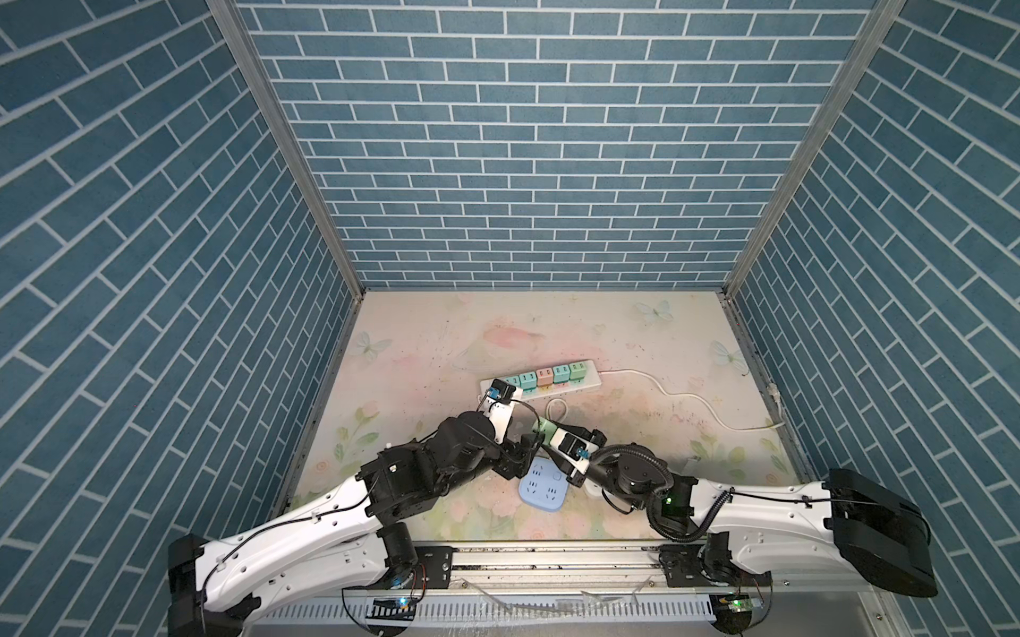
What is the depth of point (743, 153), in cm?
93.7
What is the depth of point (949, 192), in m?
0.622
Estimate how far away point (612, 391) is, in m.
1.007
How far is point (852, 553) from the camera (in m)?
0.430
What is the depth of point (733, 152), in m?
0.934
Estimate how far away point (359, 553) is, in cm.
60.7
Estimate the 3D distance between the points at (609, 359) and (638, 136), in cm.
55.8
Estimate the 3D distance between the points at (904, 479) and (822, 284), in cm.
41.4
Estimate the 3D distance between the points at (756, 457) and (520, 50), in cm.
101.6
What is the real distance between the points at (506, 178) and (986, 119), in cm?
83.6
